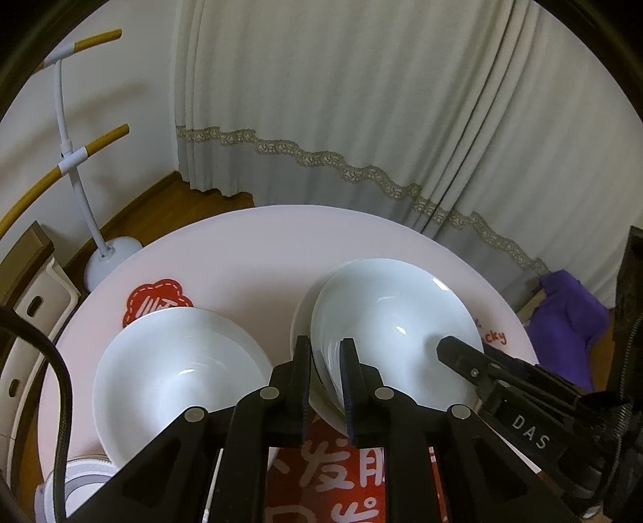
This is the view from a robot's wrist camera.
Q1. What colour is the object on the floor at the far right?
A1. Purple

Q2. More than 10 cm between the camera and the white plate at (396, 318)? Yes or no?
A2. yes

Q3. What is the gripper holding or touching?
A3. It doesn't appear to be holding anything, though its jaws are over the bowls.

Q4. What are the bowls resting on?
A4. A round, pale pink table

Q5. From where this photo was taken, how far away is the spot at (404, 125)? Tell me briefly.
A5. 66.1 cm from the camera.

